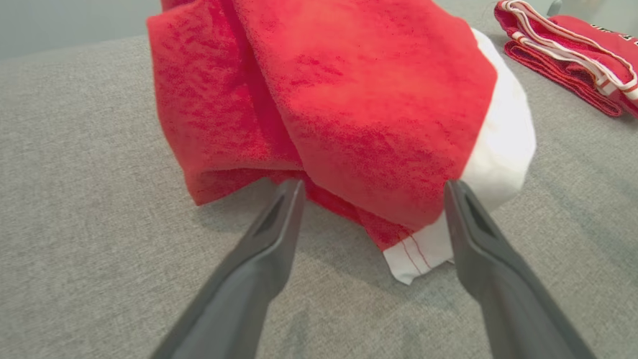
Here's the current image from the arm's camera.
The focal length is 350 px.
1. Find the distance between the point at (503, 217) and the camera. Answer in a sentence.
Its depth is about 0.197 m.
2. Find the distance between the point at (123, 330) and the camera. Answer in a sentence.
Its depth is about 0.145 m.
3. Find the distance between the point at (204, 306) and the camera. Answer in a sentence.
Its depth is about 0.070 m.
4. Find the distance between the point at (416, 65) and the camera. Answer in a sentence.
Its depth is about 0.122 m.
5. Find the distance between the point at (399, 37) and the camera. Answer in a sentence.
Its depth is about 0.127 m.
